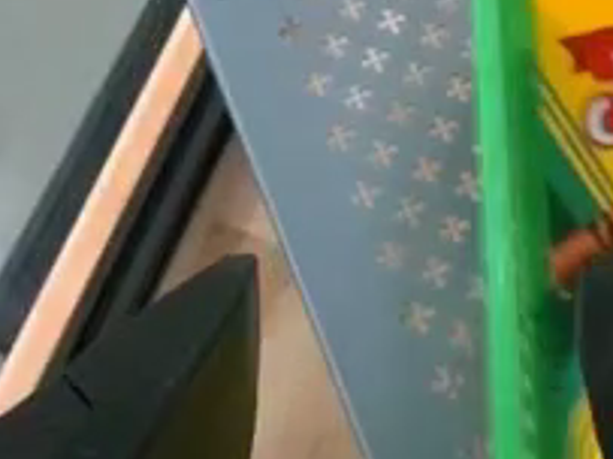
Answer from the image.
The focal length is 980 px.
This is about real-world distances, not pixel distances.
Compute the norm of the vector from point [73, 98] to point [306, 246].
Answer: approx 110.1 centimetres
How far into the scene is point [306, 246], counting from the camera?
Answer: Approximately 23.1 centimetres.
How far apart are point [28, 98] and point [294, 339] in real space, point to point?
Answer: It comes to 101.1 centimetres.
